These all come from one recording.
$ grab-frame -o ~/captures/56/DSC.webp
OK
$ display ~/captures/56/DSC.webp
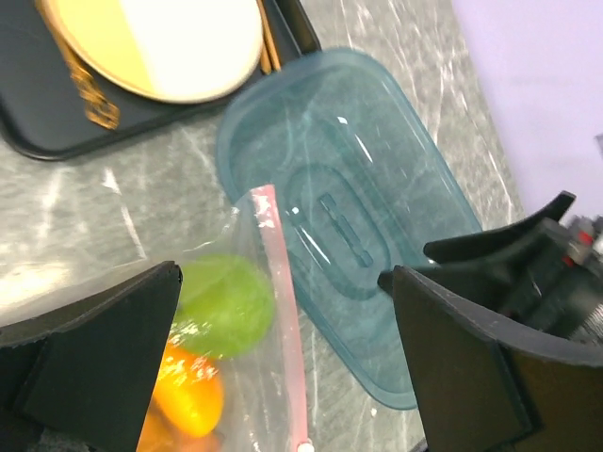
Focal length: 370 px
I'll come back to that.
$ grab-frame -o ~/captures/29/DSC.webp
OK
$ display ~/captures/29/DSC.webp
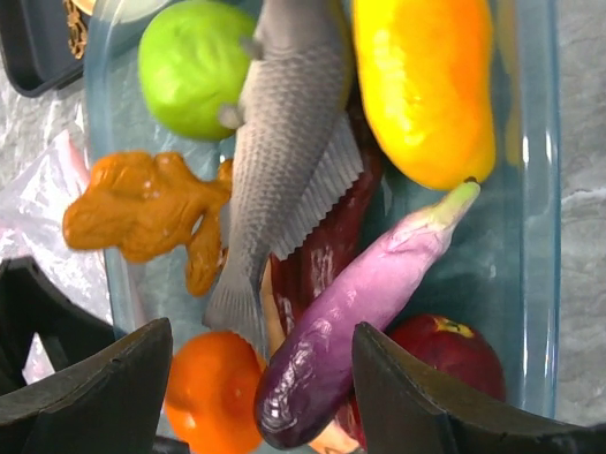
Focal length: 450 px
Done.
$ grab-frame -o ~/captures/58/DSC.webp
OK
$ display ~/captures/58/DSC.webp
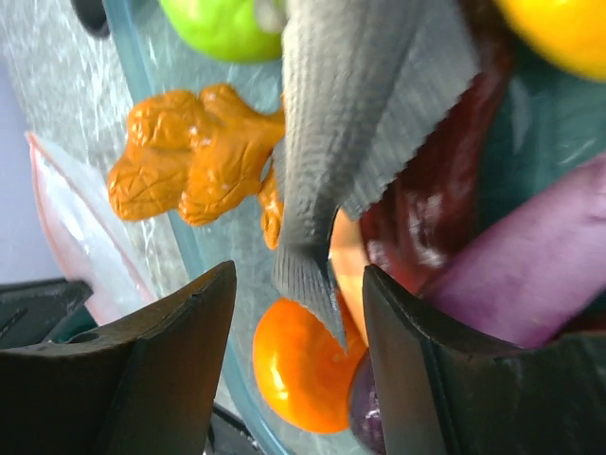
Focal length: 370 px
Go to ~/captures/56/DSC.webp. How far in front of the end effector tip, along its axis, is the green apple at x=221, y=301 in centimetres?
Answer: about 4.2 cm
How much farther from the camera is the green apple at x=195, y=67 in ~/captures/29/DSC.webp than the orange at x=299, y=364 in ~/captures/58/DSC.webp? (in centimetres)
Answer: 4.8 cm
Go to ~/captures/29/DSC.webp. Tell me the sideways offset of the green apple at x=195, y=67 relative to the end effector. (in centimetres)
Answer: 4.0 cm to the left
